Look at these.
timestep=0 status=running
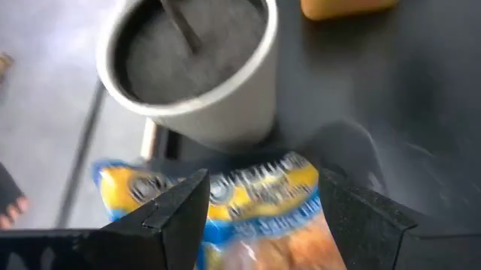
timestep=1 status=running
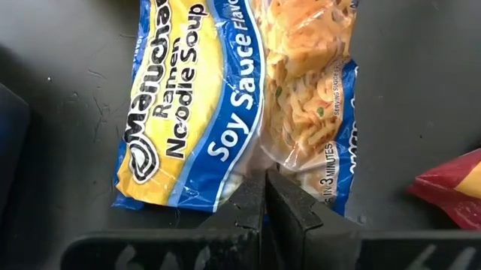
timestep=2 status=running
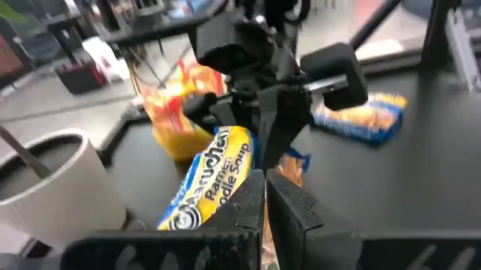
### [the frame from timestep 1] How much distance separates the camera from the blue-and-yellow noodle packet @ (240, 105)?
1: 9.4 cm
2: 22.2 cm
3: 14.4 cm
1

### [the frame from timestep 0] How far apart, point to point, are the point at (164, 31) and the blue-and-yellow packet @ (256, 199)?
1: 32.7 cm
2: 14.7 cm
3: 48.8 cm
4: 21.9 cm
2

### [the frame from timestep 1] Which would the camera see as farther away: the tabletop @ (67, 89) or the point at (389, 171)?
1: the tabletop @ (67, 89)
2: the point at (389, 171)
1

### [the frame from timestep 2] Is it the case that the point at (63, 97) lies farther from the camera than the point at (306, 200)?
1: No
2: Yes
2

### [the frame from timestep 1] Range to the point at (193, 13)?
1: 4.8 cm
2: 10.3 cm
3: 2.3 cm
2

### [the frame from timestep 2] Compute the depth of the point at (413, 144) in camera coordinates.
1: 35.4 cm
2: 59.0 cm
1

